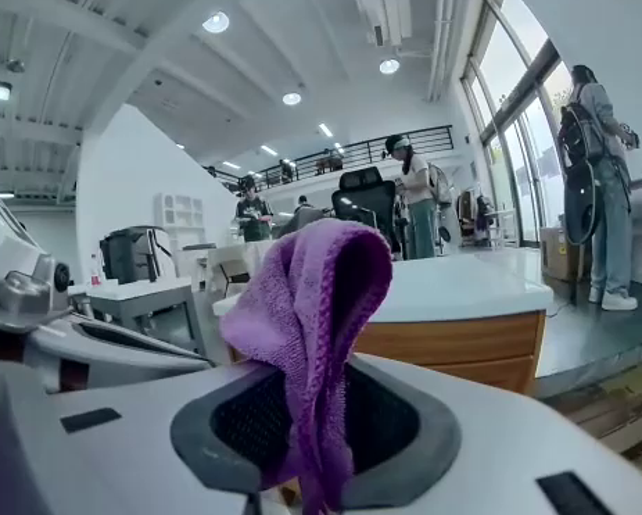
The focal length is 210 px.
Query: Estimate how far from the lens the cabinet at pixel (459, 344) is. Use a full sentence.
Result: The distance from the camera to the cabinet at pixel (459, 344) comes out to 0.27m.
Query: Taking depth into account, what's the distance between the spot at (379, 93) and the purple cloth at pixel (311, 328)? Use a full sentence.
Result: The spot at (379, 93) and the purple cloth at pixel (311, 328) sit about 6.96m from each other.
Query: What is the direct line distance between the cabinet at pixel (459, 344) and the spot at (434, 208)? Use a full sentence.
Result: The cabinet at pixel (459, 344) and the spot at (434, 208) sit about 1.59m from each other.
